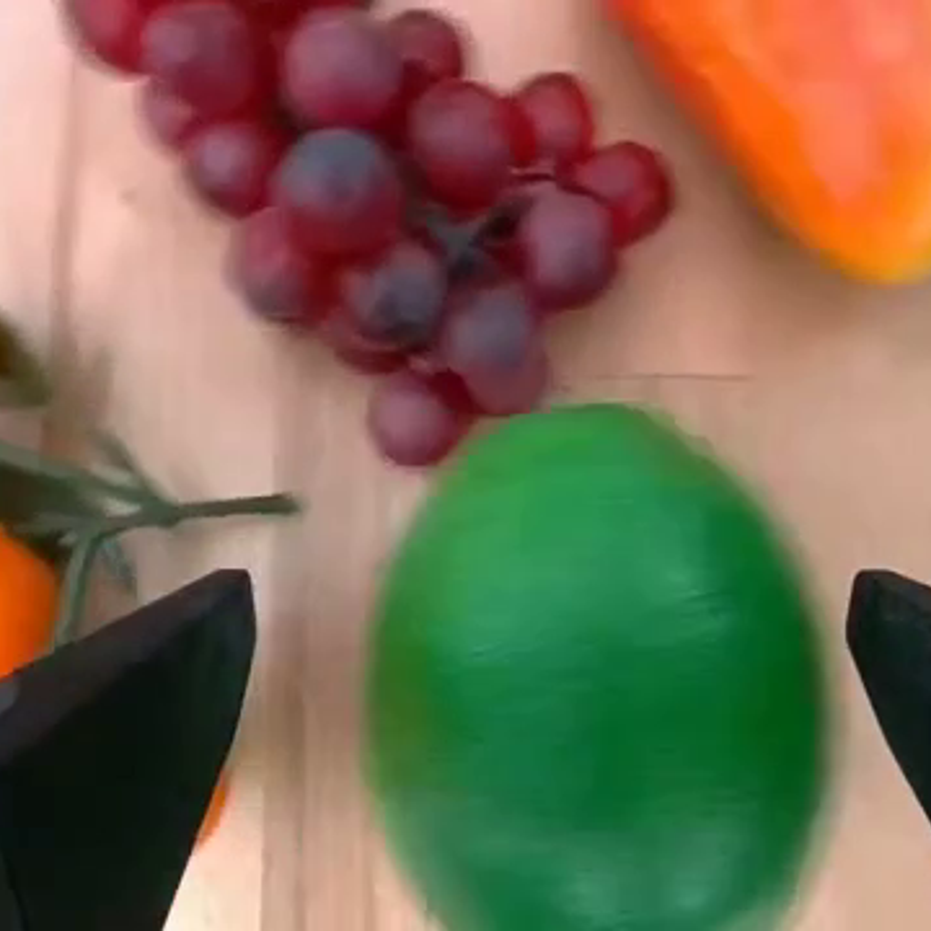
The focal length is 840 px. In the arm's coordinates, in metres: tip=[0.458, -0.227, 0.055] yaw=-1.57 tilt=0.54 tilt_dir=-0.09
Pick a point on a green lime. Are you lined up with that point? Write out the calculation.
Green lime: at (598, 699)
Going straight down, the gripper lands at: (552, 619)
Offset right in the image ~ 0.005 m
Offset up in the image ~ -0.010 m
Image right, in the arm's axes = (cos(yaw), sin(yaw)) = (cos(-1.57), sin(-1.57)) = (0.001, -1.000)
Image up, in the arm's axes = (-sin(yaw), cos(yaw)) = (1.000, 0.001)
Move = offset right * image right + offset up * image up = 0.005 * (0.001, -1.000) + (-0.010) * (1.000, 0.001) = (-0.010, -0.005) m
Goal = tip + move = (0.458, -0.227) + (-0.010, -0.005) = (0.448, -0.232) m
Length of the move = sqrt((-0.010)**2 + (-0.005)**2) = 0.011 m
Lined up (within 0.02 m)? 0.011 < 0.02, so yes
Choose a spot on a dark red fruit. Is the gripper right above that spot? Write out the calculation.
Dark red fruit: at (619, 177)
Going straight down, the gripper lands at: (552, 619)
Offset right in the image ~ 0.016 m
Offset up in the image ~ 0.075 m
Image right, in the arm's axes = (cos(yaw), sin(yaw)) = (cos(-1.57), sin(-1.57)) = (0.001, -1.000)
Image up, in the arm's axes = (-sin(yaw), cos(yaw)) = (1.000, 0.001)
Move = offset right * image right + offset up * image up = 0.016 * (0.001, -1.000) + 0.075 * (1.000, 0.001) = (0.075, -0.016) m
Goal = tip + move = (0.458, -0.227) + (0.075, -0.016) = (0.533, -0.243) m
Length of the move = sqrt(0.075**2 + (-0.016)**2) = 0.077 m
Lined up (within 0.02 m)? 0.077 >= 0.02, so no
